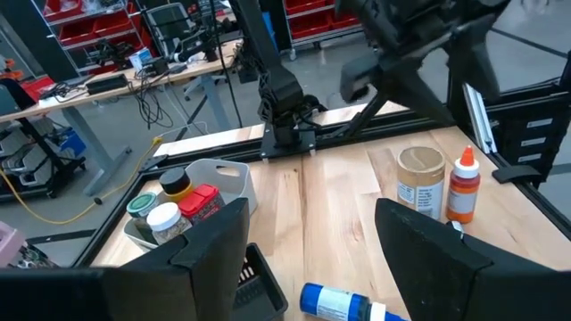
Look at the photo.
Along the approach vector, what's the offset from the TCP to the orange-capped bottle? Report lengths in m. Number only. 0.246
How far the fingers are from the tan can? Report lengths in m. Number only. 0.297
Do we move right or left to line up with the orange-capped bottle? right
